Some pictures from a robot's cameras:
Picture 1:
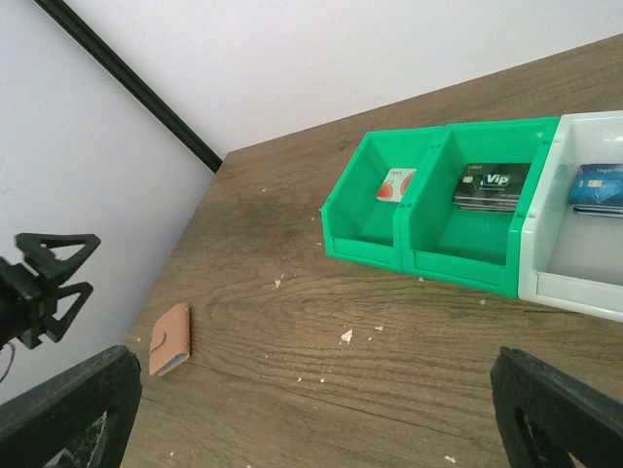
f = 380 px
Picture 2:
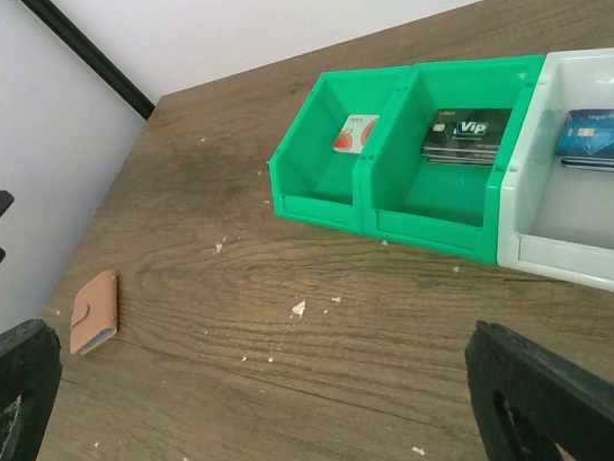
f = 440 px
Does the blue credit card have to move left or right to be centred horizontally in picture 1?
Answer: left
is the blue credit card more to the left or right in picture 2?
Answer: right
